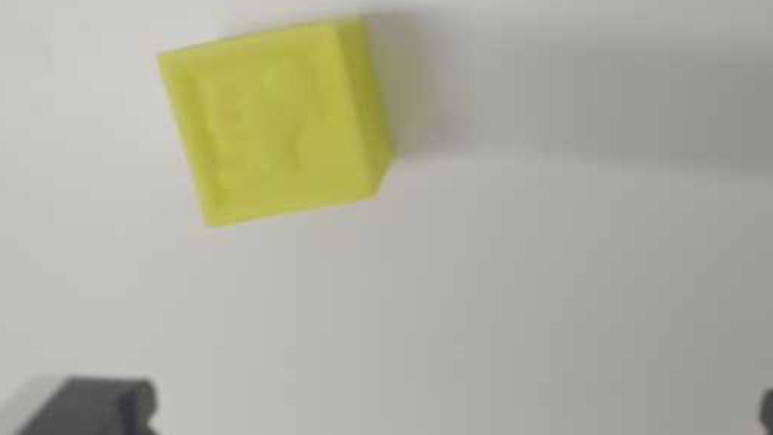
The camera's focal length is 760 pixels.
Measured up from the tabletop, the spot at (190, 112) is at 0.050 m.
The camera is 0.279 m above the tabletop.
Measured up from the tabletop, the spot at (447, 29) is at 0.000 m.
